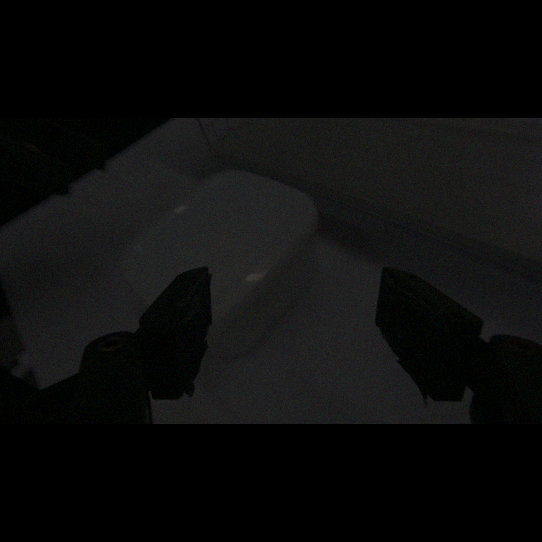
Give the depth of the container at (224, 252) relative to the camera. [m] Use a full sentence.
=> The distance between the lens and the container at (224, 252) is 0.180m.
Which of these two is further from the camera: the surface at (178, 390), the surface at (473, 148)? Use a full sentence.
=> Of the surface at (178, 390) and the surface at (473, 148), the one with the larger depth is the surface at (473, 148).
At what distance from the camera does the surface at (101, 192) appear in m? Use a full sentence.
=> Seen from the camera, the surface at (101, 192) lies at a depth of 0.390m.
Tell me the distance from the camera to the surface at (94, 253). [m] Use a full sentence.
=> From the lens, the surface at (94, 253) is about 0.315m away.
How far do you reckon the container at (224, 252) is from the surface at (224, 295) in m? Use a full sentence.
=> The container at (224, 252) and the surface at (224, 295) are 0.033m apart.
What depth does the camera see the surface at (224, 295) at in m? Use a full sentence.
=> The surface at (224, 295) sits 0.160m from the camera.
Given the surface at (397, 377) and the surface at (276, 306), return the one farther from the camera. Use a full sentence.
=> Given the surface at (397, 377) and the surface at (276, 306), the farther one from the lens is the surface at (276, 306).
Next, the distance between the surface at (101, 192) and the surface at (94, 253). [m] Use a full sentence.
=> Going straight from the surface at (101, 192) to the surface at (94, 253) covers 0.124m.
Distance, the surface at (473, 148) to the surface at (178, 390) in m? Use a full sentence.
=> The distance of the surface at (473, 148) from the surface at (178, 390) is about 0.307m.
